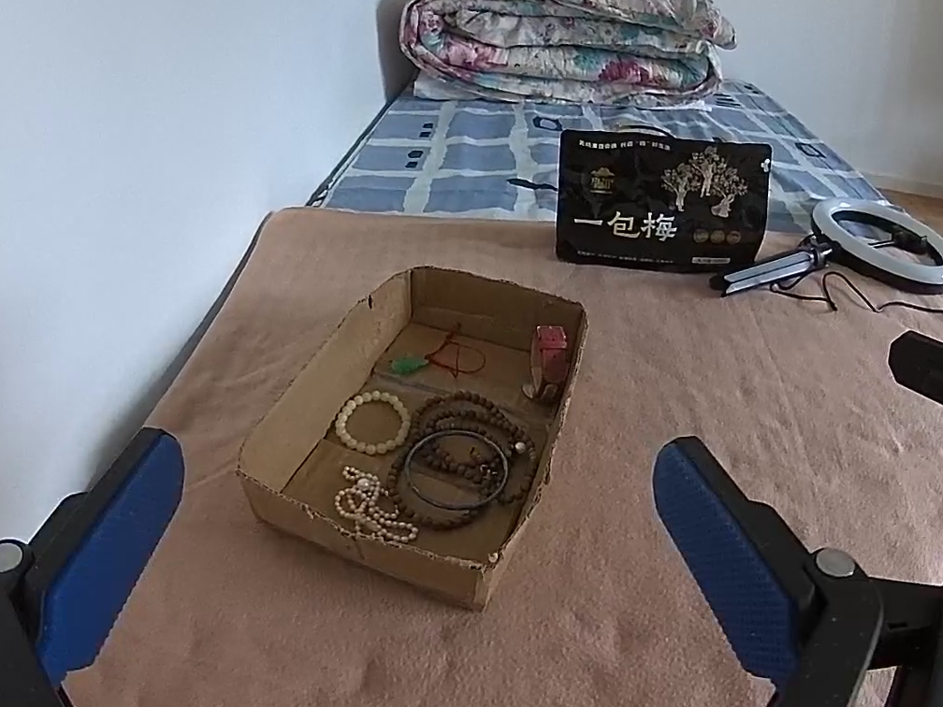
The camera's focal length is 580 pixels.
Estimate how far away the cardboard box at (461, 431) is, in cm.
42.1
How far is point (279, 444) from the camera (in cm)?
37.0
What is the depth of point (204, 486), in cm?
38.3
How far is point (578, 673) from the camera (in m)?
0.260
